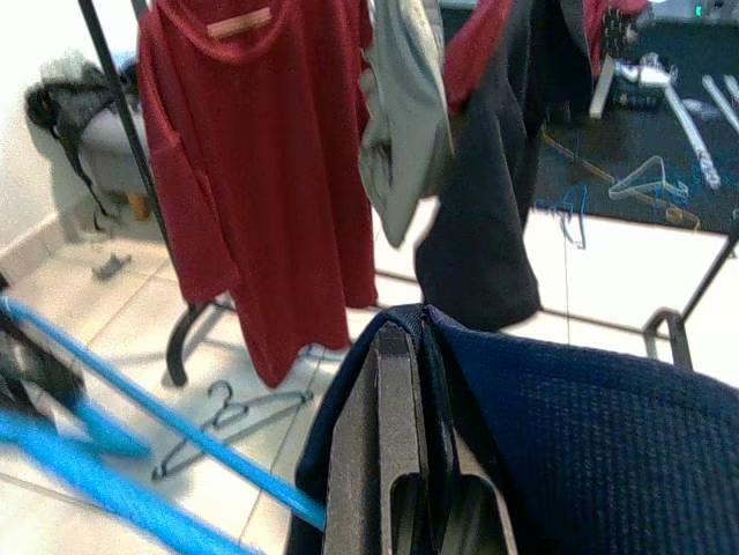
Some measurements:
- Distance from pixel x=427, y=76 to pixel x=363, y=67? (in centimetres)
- About 16.5 cm.
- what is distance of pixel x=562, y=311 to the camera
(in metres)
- 1.115 m or so.
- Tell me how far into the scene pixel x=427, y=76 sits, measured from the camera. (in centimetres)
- 46.7 cm or so.
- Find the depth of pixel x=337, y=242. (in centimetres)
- 75.1 cm or so.
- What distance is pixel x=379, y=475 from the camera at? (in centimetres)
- Approximately 6.2 cm.
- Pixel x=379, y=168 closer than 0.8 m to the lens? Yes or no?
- yes
